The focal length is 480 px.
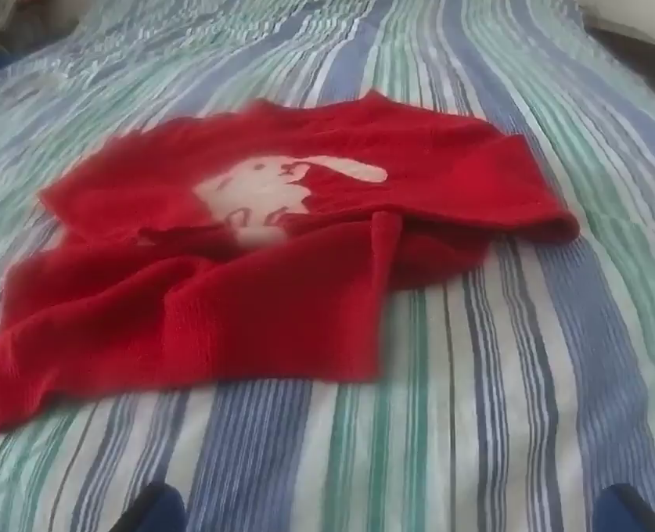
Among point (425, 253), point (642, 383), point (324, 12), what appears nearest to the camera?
point (642, 383)

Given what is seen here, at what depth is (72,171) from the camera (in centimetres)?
44.5

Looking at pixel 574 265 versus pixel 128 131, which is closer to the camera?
pixel 574 265

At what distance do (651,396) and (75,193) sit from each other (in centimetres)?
50.2

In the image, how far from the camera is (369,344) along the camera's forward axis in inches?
10.18

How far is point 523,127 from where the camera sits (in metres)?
0.504

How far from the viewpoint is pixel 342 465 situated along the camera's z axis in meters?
0.224

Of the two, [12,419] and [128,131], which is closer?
[12,419]

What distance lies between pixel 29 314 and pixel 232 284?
0.173 m

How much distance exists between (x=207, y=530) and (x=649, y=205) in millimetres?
451

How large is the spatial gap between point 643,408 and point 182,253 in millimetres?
310

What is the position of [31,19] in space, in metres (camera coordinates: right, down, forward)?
(-1.427, -1.237, 1.773)

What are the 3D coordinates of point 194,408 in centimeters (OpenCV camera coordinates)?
(-7.4, 7.5, 24.9)

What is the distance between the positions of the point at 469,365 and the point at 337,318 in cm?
8.1

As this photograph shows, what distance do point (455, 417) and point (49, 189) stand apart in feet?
1.407

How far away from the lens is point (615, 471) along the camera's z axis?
0.668 feet

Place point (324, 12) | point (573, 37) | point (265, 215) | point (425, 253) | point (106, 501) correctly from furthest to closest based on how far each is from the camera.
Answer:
1. point (324, 12)
2. point (573, 37)
3. point (265, 215)
4. point (425, 253)
5. point (106, 501)

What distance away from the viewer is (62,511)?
201 mm

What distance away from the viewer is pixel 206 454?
0.753 ft

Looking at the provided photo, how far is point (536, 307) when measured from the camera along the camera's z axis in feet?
0.962

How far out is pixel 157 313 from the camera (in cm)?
29.0

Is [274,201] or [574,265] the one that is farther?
[274,201]

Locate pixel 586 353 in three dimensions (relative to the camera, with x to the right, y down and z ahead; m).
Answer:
(0.158, 0.050, 0.262)
